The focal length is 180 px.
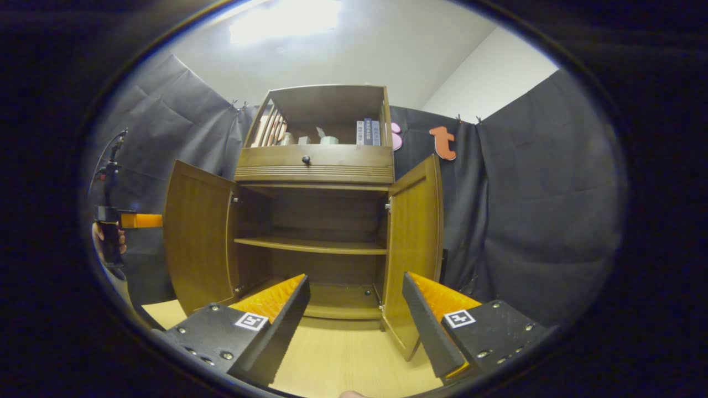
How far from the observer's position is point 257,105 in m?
0.939

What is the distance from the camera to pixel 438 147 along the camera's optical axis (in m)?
0.986

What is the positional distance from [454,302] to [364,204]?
752 mm

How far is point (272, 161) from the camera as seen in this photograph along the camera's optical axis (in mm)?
525

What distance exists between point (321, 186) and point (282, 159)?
0.169m

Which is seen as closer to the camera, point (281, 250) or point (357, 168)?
point (357, 168)

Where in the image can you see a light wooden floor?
[342,359]

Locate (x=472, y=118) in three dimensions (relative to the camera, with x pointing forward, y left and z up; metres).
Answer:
(1.153, -1.045, 0.867)

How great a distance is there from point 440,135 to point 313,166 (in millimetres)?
942

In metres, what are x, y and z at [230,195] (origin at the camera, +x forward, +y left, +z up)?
(0.478, 0.411, 0.030)

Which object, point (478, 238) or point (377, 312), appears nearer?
point (377, 312)

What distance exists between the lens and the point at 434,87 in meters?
1.742

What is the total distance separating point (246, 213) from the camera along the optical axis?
58.2 centimetres

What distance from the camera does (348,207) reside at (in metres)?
0.834

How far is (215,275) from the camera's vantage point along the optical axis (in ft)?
1.235

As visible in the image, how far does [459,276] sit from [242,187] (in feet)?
4.095

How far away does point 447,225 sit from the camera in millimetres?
899

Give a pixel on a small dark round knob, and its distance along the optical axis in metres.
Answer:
(305, 160), 0.514 metres

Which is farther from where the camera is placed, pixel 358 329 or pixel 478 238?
pixel 478 238
